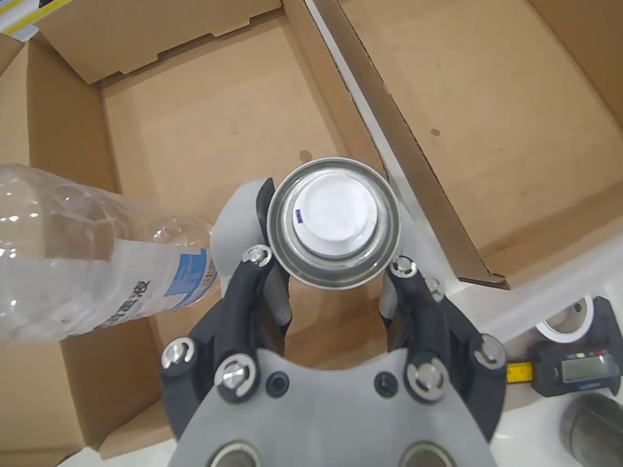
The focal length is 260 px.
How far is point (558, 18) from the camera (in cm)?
22.5
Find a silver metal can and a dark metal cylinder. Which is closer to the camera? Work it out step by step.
Silver metal can: at (333, 216), depth ~ 9.3 cm
Dark metal cylinder: at (588, 427), depth ~ 15.1 cm
Depths: 9.3 < 15.1
Closer: silver metal can
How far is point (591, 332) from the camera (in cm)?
17.1
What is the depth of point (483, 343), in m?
0.07
